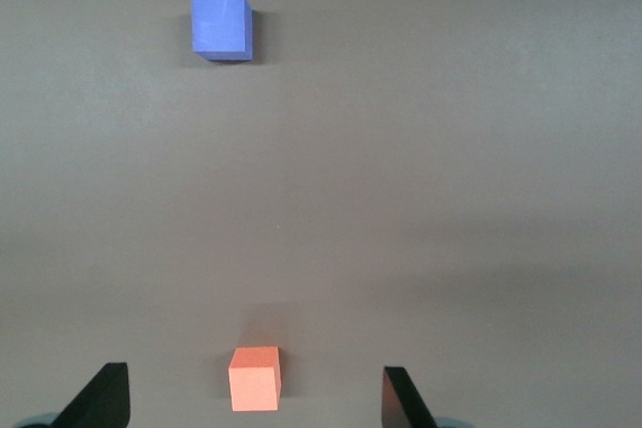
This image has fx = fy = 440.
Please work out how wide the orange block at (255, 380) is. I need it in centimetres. Best guess: 6.9 cm.
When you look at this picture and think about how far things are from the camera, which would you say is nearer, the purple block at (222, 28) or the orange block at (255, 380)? Looks like the purple block.
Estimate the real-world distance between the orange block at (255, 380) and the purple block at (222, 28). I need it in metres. Best guess: 0.437 m.
